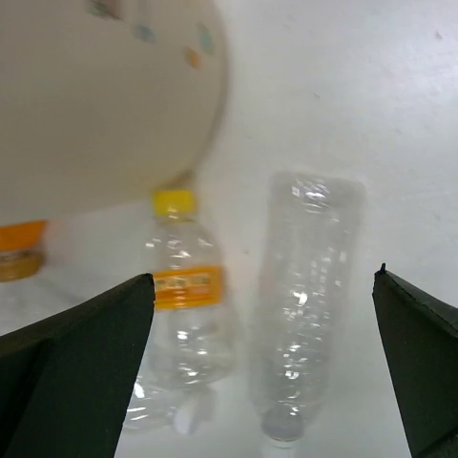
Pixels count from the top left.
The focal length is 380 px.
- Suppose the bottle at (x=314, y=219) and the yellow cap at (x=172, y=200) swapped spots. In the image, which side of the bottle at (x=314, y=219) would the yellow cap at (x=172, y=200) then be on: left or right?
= right
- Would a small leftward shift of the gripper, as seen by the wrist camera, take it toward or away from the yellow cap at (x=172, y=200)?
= toward
